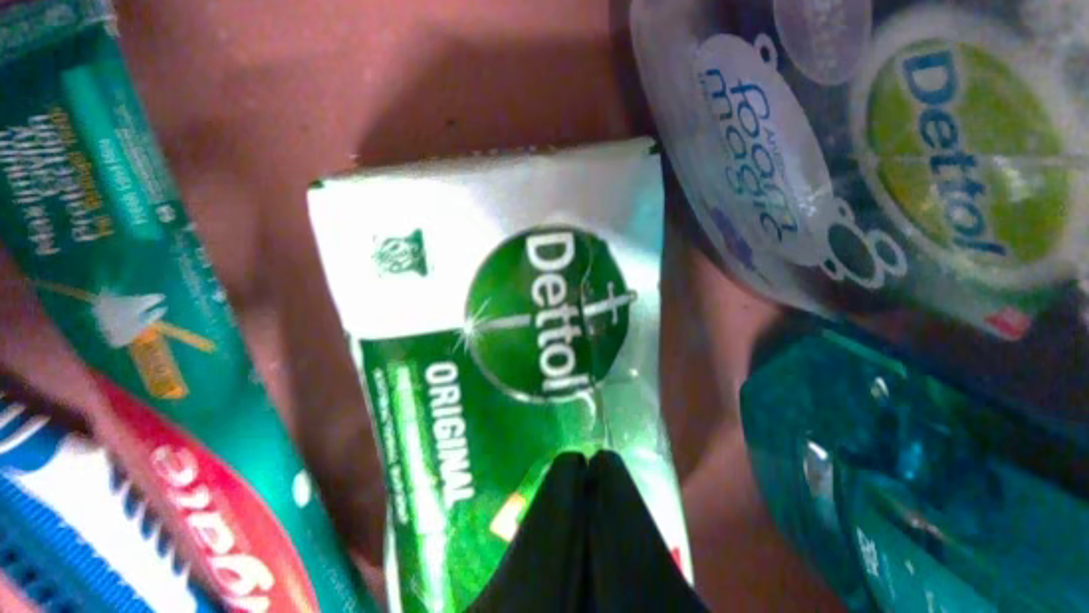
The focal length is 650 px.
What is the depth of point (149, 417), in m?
0.108
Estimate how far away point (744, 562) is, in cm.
15.5
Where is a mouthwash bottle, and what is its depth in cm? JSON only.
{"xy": [925, 510], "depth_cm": 9.9}
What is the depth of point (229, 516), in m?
0.114
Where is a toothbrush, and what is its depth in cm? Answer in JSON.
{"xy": [58, 520], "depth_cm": 10.8}
